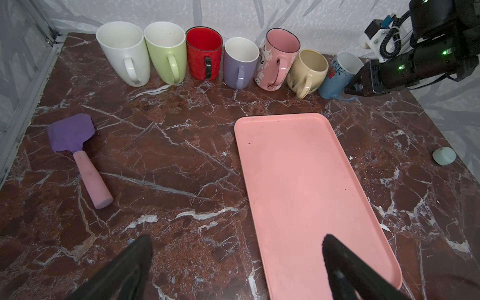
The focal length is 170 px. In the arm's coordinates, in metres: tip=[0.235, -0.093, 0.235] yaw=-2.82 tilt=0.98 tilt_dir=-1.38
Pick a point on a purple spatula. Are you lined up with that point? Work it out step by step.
Purple spatula: at (69, 131)
Where the gripper would land if it went straight down: (212, 249)
Gap right in the image ~ -0.275 m
Gap up in the image ~ 0.178 m
Image right, in the arm's axes = (cos(yaw), sin(yaw)) = (cos(-2.82), sin(-2.82)) = (-0.949, -0.316)
Image up, in the arm's axes = (-sin(yaw), cos(yaw)) = (0.316, -0.949)
Move = gap right * image right + gap up * image up = -0.275 * (-0.949, -0.316) + 0.178 * (0.316, -0.949) = (0.317, -0.082) m
New position = tip + move = (0.235, -0.093) + (0.317, -0.082) = (0.552, -0.175) m
Distance to move = sqrt(0.317**2 + (-0.082)**2) = 0.327 m
Lined up (within 0.02 m)? 0.327 >= 0.02, so no
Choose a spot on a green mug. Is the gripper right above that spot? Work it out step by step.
Green mug: at (164, 34)
Where the gripper would land if it went straight down: (212, 249)
Gap right in the image ~ -0.141 m
Gap up in the image ~ 0.399 m
Image right, in the arm's axes = (cos(yaw), sin(yaw)) = (cos(-2.82), sin(-2.82)) = (-0.949, -0.316)
Image up, in the arm's axes = (-sin(yaw), cos(yaw)) = (0.316, -0.949)
Move = gap right * image right + gap up * image up = -0.141 * (-0.949, -0.316) + 0.399 * (0.316, -0.949) = (0.260, -0.334) m
New position = tip + move = (0.235, -0.093) + (0.260, -0.334) = (0.495, -0.427) m
Distance to move = sqrt(0.260**2 + (-0.334)**2) = 0.423 m
Lined up (within 0.02 m)? 0.423 >= 0.02, so no
